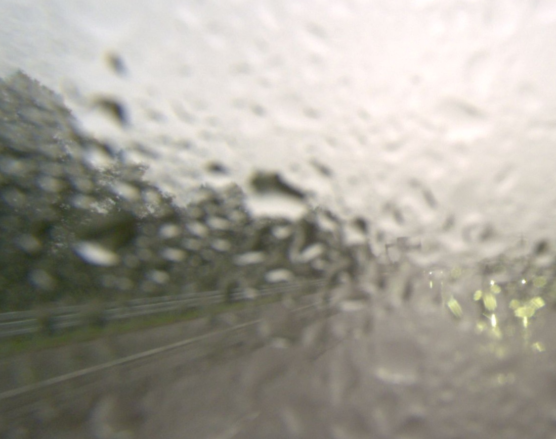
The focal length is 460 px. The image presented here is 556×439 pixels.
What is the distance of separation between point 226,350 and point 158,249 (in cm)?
3170

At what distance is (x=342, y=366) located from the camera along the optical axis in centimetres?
688

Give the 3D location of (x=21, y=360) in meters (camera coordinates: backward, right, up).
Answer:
(-11.88, -5.11, -3.13)

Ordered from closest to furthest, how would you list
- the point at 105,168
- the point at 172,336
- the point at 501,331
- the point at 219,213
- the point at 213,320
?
1. the point at 501,331
2. the point at 172,336
3. the point at 213,320
4. the point at 105,168
5. the point at 219,213

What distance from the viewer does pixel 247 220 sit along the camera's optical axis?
2035 inches

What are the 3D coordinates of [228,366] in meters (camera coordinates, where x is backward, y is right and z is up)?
(-8.94, -0.78, -2.71)

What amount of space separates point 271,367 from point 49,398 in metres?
3.10

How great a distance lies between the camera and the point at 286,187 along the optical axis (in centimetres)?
7071

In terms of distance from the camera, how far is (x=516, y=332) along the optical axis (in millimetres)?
9594

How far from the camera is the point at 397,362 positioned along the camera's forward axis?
6.78 m

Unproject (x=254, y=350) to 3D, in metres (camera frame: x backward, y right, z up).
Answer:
(-10.39, -0.39, -2.85)

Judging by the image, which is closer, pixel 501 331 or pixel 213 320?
pixel 501 331

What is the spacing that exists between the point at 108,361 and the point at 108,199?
31873mm

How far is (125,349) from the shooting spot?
1254cm

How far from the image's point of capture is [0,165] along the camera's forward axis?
31.1 meters

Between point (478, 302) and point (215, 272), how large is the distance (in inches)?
1126

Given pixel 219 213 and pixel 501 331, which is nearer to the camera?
pixel 501 331

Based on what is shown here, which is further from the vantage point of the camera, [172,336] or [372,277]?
[372,277]

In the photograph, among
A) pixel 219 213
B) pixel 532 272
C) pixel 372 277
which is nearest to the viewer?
pixel 532 272

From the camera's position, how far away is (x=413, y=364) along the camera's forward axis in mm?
6742

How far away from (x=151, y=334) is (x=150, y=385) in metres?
7.85

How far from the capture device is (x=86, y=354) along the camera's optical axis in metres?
12.0

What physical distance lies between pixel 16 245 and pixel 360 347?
3042 cm
